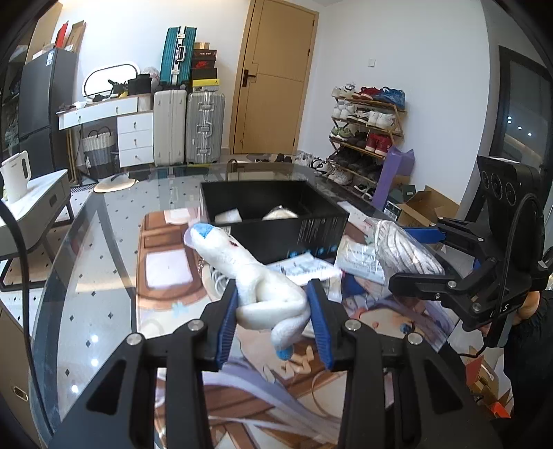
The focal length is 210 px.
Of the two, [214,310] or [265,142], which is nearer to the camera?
[214,310]

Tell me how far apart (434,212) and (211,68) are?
2202mm

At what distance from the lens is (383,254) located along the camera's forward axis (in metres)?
0.142

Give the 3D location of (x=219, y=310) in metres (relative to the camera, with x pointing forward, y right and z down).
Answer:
(0.087, -0.025, 0.036)

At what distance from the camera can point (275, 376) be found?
0.147 m

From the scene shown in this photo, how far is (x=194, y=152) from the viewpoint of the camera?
5.759ft

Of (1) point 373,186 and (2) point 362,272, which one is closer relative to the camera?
(2) point 362,272

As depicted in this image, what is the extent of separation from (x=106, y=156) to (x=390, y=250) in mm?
2177

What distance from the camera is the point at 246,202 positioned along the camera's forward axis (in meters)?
0.320

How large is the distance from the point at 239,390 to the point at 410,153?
1.780 metres

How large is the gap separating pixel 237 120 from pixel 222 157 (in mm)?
490

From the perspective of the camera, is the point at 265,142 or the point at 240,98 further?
the point at 265,142

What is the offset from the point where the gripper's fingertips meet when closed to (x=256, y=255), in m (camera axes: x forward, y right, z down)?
(0.103, -0.020, -0.007)

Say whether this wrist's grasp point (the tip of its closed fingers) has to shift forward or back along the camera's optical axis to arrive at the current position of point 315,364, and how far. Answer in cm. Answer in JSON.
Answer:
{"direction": "forward", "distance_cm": 3.0}

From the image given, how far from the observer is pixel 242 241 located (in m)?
0.215

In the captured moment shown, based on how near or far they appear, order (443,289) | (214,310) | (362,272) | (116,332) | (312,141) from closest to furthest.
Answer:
(214,310), (443,289), (116,332), (362,272), (312,141)

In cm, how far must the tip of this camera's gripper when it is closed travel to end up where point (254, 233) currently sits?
9.3

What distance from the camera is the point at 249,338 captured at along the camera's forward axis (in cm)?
17.7

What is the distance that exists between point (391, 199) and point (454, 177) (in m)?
0.550

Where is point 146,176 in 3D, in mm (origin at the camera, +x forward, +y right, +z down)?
(491, -353, -146)

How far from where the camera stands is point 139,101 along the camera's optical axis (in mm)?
1279

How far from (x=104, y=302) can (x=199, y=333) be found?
195mm

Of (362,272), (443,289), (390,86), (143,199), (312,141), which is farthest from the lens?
(312,141)

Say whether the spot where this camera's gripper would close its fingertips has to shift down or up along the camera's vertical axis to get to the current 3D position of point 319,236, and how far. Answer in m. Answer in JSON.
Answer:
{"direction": "up", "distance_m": 0.027}

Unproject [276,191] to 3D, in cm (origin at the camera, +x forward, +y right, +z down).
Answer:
(33.4, 0.1, -6.1)

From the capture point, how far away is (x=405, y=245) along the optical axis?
134 mm

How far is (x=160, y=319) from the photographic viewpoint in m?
0.173
